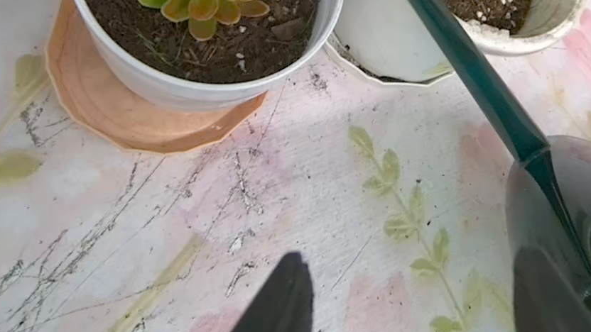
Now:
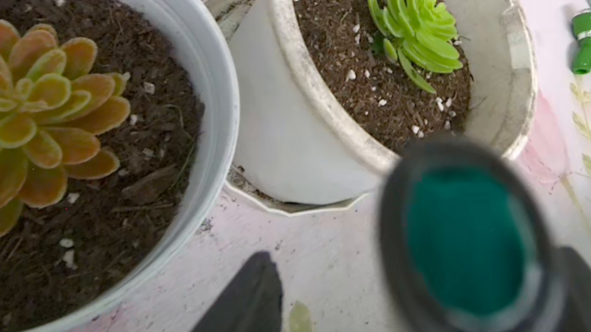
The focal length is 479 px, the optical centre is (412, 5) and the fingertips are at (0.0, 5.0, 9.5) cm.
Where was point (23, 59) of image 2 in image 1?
out of view
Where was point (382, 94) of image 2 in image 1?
out of view
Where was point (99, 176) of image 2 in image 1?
[257, 15]
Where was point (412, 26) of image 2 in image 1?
out of view
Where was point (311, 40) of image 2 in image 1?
out of view
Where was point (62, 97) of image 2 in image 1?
out of view
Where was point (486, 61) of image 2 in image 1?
out of view
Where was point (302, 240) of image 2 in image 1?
[394, 107]
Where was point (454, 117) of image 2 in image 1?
[515, 11]
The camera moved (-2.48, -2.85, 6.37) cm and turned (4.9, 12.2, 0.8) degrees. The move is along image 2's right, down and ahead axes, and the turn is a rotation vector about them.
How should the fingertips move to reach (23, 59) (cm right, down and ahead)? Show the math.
Same point in image 1: out of view, so can't triangulate
Depth ≈ 15.8 cm
Right of the camera = (x − centre x) × depth ÷ focal length = (23 − 412) × 15.8 ÷ 479 = -12.8 cm
Down from the camera = (y − centre y) × depth ÷ focal length = (59 − 5) × 15.8 ÷ 479 = 1.8 cm
From the fingertips = (right, down, depth) − fingertips = (-12.8, 1.8, 15.8) − (0.0, 5.0, 9.5) = (-12.8, -3.2, 6.3) cm
Is that point where the fingertips would close? no
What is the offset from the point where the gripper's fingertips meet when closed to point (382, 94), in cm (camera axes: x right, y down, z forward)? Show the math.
Same point in image 1: out of view, so can't triangulate
Depth ≈ 25.1 cm
Right of the camera ≈ -1.6 cm
Down from the camera ≈ 4.4 cm
From the fingertips = (right, down, depth) − fingertips = (-1.6, 4.4, 25.1) − (0.0, 5.0, 9.5) = (-1.6, -0.6, 15.6) cm
Is that point where the fingertips would close? no
